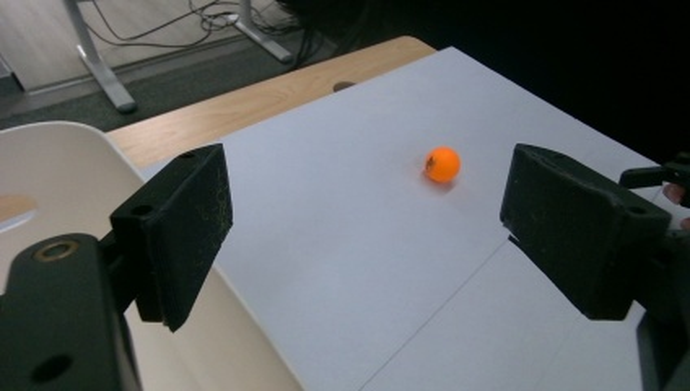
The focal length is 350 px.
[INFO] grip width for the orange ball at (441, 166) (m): 0.040
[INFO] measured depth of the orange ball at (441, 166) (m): 0.393
